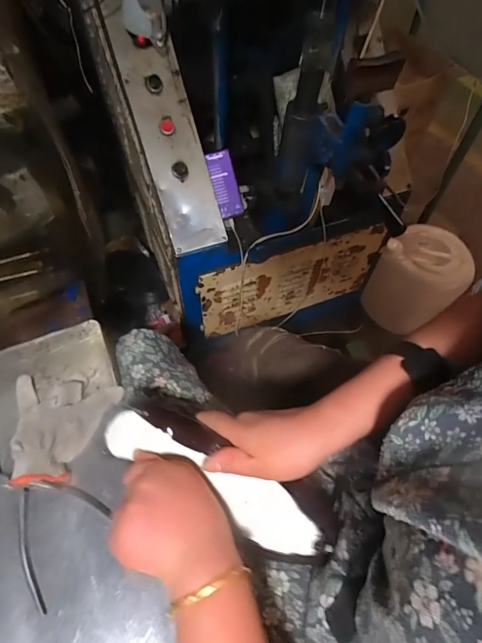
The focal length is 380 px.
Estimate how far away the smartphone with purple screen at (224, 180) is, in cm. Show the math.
Edge pixels: (215, 151), (234, 217)
Actual size ~ 16.5 cm
Size in the image = sqrt((234 - 215)**2 + (217 - 151)**2) = 69 px
Distance from the camera = focal length * actual size / size in the image = 380 * 16.5 / 69 = 90.9 cm
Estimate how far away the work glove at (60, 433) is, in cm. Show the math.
Edge pixels: (16, 396), (122, 396)
Actual size ~ 13.8 cm
Size in the image = 122 - 16 = 106 px
Distance from the camera = focal length * actual size / size in the image = 380 * 13.8 / 106 = 49.5 cm
